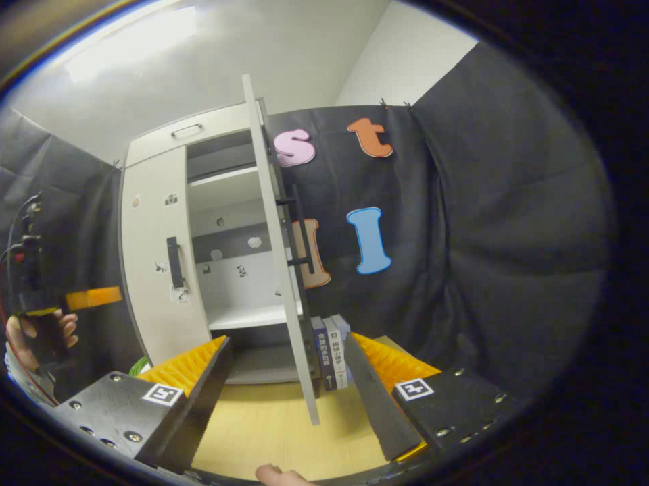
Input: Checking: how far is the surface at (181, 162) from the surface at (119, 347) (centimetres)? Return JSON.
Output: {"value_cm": 121.3}
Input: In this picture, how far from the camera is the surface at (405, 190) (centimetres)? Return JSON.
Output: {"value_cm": 93.4}
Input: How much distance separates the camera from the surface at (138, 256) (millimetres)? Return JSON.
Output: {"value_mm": 448}
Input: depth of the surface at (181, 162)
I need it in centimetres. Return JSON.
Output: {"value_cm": 49.8}
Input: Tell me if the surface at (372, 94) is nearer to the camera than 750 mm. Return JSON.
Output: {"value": false}
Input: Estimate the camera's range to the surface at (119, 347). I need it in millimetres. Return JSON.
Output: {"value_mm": 658}
